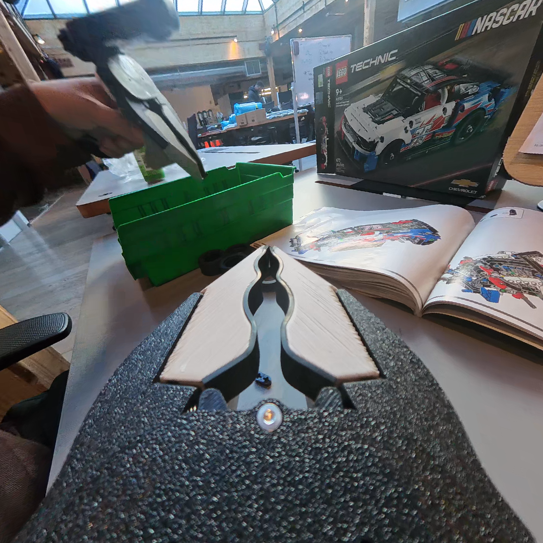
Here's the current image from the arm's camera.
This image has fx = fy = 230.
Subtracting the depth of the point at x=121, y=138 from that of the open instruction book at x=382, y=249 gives -0.040 meters.
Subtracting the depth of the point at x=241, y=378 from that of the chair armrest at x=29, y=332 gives 0.271 meters.
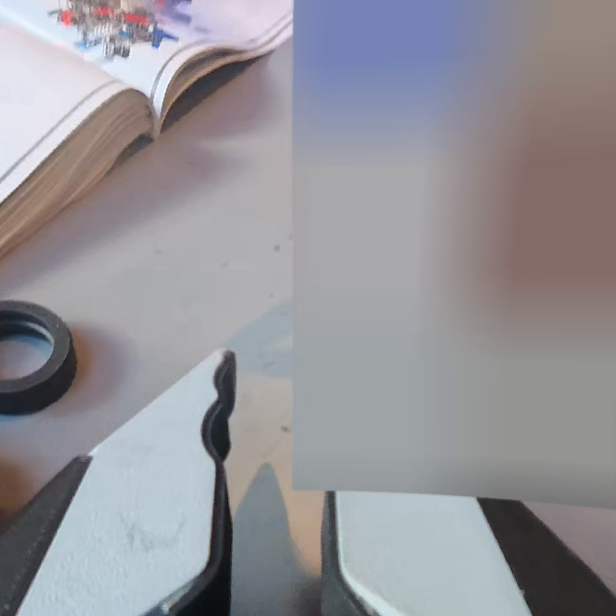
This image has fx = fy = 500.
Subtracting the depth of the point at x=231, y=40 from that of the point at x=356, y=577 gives -0.319 meters.
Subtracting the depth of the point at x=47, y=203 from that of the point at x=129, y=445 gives -0.139 meters.
